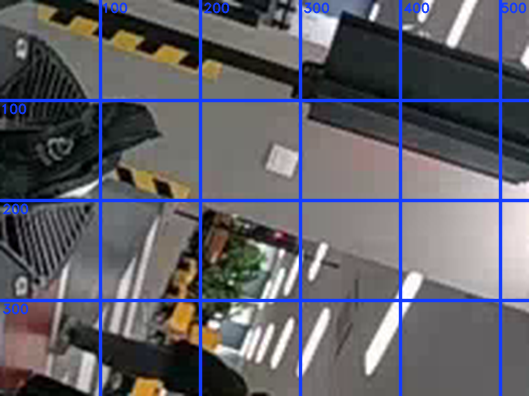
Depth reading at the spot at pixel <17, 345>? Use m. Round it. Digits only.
3.7

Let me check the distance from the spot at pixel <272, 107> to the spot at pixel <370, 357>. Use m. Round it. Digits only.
3.9

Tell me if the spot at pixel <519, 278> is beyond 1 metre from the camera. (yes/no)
yes

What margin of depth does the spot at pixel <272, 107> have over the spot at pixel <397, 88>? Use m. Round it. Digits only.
0.8

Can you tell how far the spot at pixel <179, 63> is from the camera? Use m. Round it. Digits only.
2.4

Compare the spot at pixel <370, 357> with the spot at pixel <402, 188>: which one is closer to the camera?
spot at pixel <402, 188>

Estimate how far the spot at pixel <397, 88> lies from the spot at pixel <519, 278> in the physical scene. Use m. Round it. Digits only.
1.4

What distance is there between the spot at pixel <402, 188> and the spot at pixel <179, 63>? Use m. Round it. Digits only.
1.1

